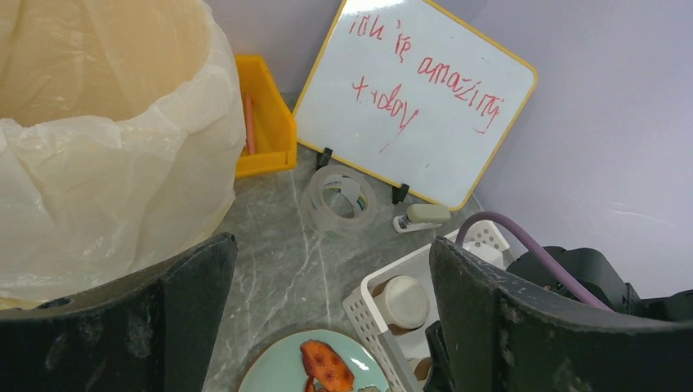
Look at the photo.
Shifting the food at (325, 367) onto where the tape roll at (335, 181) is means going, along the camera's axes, 0.7 cm right, 22.3 cm up and 15.0 cm forward.
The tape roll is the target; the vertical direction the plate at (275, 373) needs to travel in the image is up.
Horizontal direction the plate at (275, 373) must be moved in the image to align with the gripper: right.
